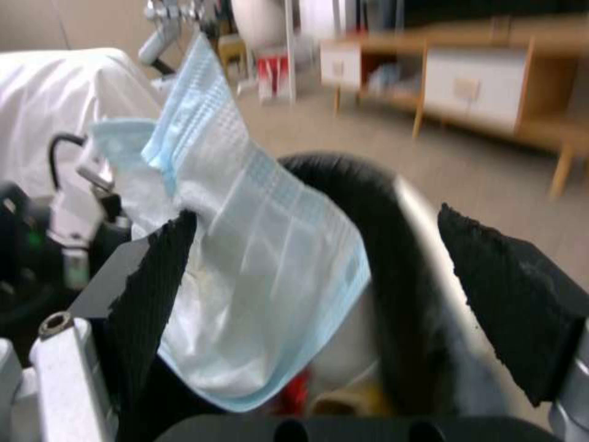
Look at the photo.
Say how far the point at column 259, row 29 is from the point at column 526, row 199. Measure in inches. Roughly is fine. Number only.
98

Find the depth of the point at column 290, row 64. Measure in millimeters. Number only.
2657

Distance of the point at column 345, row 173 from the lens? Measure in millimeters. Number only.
279

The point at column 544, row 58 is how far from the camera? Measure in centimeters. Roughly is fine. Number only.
108

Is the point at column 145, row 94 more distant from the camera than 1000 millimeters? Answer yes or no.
No.

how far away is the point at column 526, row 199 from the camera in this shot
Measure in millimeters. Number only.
1067

